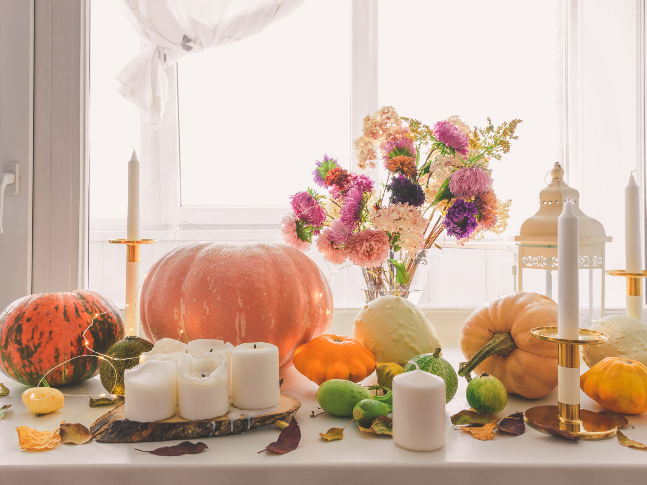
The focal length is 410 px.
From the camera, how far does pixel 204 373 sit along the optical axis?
634mm

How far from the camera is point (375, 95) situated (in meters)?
1.35

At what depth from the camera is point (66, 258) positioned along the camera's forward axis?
1.27 meters

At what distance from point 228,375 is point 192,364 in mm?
57

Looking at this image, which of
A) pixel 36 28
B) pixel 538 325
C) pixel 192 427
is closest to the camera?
pixel 192 427

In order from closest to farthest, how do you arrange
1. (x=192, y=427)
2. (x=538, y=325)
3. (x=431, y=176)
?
(x=192, y=427)
(x=538, y=325)
(x=431, y=176)

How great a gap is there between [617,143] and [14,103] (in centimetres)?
192

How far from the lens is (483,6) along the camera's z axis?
1.37 m

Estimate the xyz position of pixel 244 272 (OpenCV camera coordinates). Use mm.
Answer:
(-154, 59, 808)

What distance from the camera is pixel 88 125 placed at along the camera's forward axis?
132 centimetres

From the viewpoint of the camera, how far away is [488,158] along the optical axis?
94 cm

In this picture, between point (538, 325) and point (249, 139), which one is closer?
point (538, 325)

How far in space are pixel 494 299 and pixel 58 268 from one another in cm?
124

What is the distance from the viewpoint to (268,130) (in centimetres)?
137

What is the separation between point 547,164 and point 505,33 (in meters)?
0.46

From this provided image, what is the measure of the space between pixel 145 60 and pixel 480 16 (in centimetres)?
108

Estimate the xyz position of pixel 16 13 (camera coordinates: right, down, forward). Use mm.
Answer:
(-919, -687, 1247)

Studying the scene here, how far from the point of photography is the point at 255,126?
4.51ft

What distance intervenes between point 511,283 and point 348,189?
2.52ft

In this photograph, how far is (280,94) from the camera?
1371mm

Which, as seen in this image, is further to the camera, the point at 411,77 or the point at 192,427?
the point at 411,77

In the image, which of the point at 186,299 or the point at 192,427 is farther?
the point at 186,299

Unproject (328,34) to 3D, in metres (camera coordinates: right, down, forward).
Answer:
(0.02, -0.69, 1.37)
